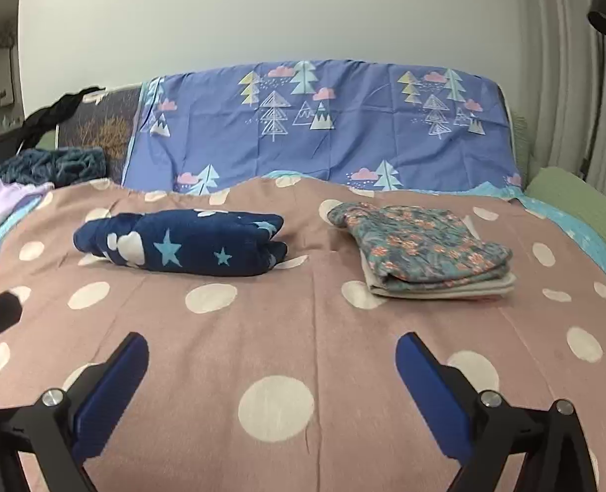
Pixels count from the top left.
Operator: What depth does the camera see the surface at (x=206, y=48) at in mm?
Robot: 998 millimeters
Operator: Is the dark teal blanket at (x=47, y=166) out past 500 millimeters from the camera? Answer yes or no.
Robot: yes
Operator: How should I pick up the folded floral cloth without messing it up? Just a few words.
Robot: Grip all layers together, lift slowly
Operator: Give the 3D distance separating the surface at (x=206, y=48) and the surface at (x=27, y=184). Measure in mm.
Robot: 874 millimeters
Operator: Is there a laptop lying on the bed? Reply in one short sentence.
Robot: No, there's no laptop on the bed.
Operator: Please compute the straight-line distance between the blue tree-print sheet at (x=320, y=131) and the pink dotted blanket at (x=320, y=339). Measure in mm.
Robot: 822 millimeters
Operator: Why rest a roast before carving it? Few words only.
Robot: So it keeps its juices
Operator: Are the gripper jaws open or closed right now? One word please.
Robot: Open
